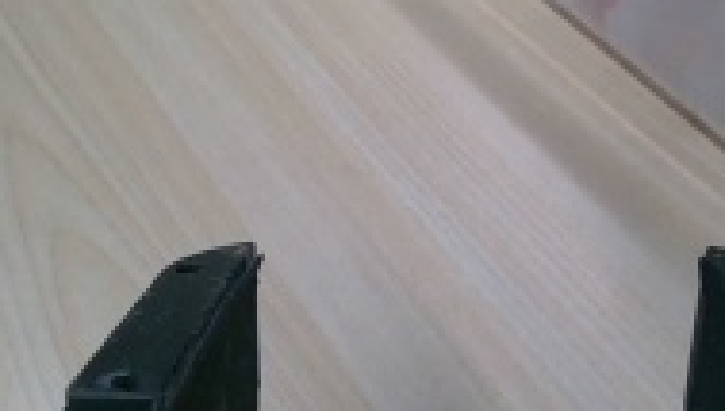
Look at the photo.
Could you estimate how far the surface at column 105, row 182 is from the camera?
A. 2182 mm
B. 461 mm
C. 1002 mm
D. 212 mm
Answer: D.
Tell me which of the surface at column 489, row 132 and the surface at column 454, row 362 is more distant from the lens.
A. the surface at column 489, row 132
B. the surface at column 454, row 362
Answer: A.
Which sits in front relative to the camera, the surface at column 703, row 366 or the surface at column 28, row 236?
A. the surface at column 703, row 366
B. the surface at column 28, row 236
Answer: A.
